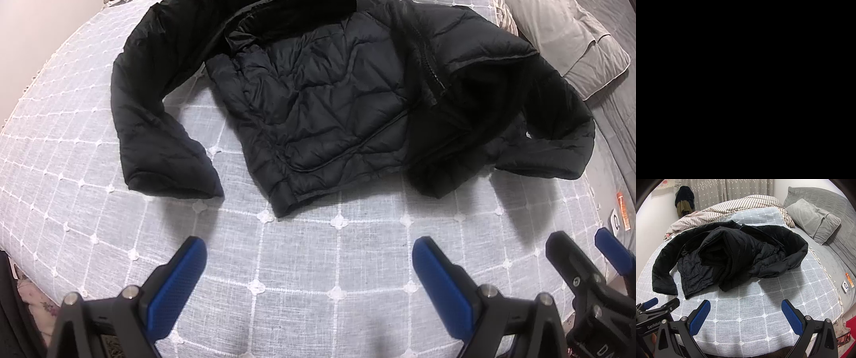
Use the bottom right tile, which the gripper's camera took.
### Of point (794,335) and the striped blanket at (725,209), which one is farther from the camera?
striped blanket at (725,209)

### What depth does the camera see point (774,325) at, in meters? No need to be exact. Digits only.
0.20

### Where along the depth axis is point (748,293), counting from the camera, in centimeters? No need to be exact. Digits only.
28

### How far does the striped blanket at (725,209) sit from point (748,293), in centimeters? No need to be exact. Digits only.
85

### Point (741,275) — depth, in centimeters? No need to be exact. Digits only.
29

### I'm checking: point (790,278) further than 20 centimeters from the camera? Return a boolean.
true

